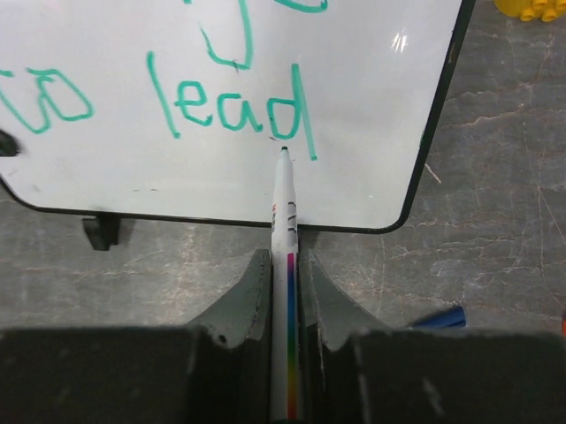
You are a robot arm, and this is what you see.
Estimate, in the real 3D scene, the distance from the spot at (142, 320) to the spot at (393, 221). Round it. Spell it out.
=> Eight inches.
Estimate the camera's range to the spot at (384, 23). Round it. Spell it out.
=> Six inches.
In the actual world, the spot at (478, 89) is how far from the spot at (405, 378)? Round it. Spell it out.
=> Thirteen inches.
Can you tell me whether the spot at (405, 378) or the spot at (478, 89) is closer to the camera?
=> The spot at (405, 378).
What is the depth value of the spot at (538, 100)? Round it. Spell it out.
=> Eleven inches.
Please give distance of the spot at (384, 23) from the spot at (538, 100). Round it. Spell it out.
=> Eight inches.
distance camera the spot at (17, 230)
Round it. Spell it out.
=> Thirteen inches.
